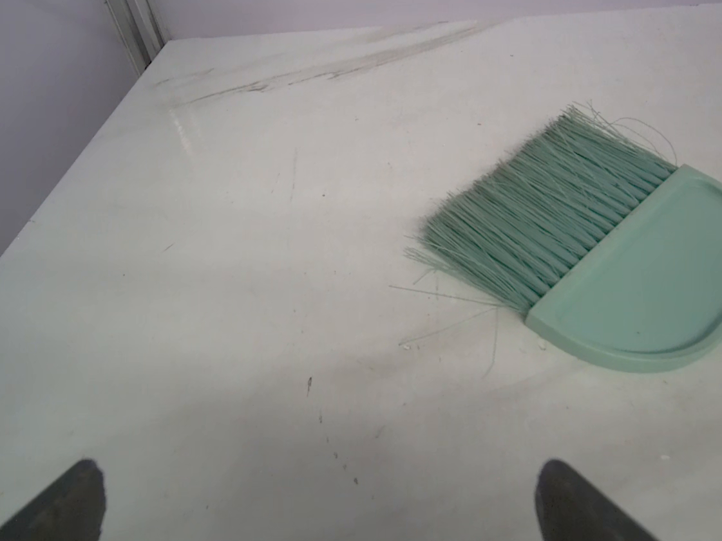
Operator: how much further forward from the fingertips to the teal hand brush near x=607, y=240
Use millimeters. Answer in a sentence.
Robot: Along the gripper's pointing direction, the teal hand brush near x=607, y=240 lies ahead of the fingertips by 109 millimeters.
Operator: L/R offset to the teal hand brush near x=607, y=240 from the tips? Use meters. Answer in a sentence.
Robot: The side offset from the fingertips to the teal hand brush near x=607, y=240 works out to 0.125 meters to the right.
